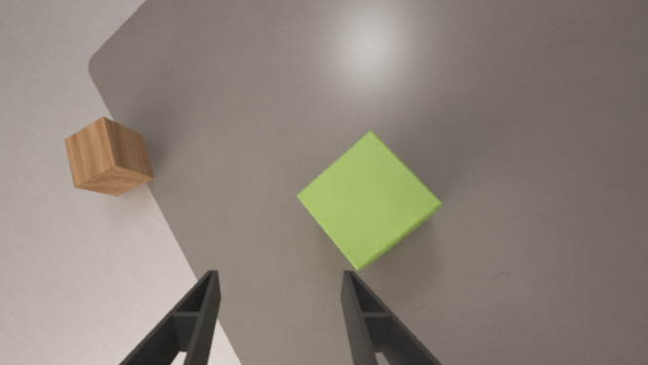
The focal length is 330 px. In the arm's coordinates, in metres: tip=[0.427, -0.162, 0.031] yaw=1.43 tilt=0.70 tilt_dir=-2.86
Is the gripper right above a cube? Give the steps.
Cube: pixel (368, 200)
Spot straight below the gripper: (330, 272)
Gap right in the image ~ 0.027 m
Gap up in the image ~ 0.035 m
Image right, in the arm's axes = (cos(yaw), sin(yaw)) = (cos(1.43), sin(1.43)) = (0.140, 0.990)
Image up, in the arm's axes = (-sin(yaw), cos(yaw)) = (-0.990, 0.140)
Move = gap right * image right + gap up * image up = 0.027 * (0.140, 0.990) + 0.035 * (-0.990, 0.140) = (-0.031, 0.032) m
Goal = tip + move = (0.427, -0.162) + (-0.031, 0.032) = (0.396, -0.130) m
Distance to move = sqrt((-0.031)**2 + 0.032**2) = 0.045 m
Lined up (within 0.02 m)? 0.045 >= 0.02, so no
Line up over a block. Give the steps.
Block: pixel (108, 158)
Spot straight below the gripper: (330, 272)
Gap right in the image ~ -0.139 m
Gap up in the image ~ 0.074 m
Image right, in the arm's axes = (cos(yaw), sin(yaw)) = (cos(1.43), sin(1.43)) = (0.140, 0.990)
Image up, in the arm's axes = (-sin(yaw), cos(yaw)) = (-0.990, 0.140)
Move = gap right * image right + gap up * image up = -0.139 * (0.140, 0.990) + 0.074 * (-0.990, 0.140) = (-0.093, -0.127) m
Goal = tip + move = (0.427, -0.162) + (-0.093, -0.127) = (0.334, -0.289) m
Distance to move = sqrt((-0.093)**2 + (-0.127)**2) = 0.157 m
Lined up already (within 0.02 m)? 0.157 >= 0.02, so no
